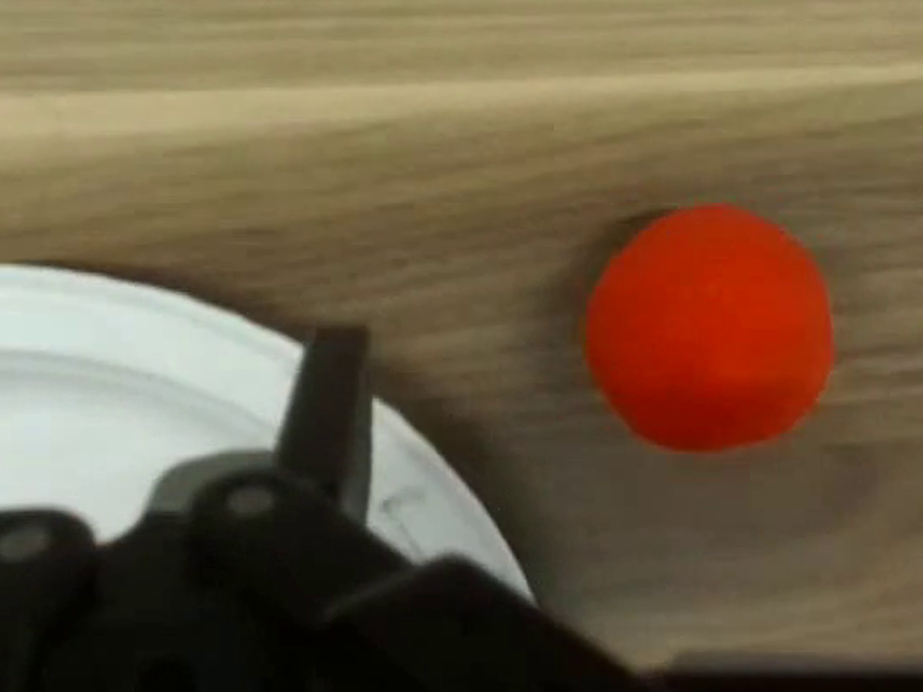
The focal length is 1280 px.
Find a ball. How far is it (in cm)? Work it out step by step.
Location: (710, 331)
Endpoints: (584, 340), (831, 317)
Span in pixels = √((831 - 584)² + (340 - 317)²) = 248 px
Actual span ≈ 4.4 cm
Distance = focal length · actual span / span in pixels = 1280 · 4.4 / 248 = 22.7 cm
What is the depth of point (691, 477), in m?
0.269
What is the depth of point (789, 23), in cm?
24.8
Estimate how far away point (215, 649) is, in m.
0.113
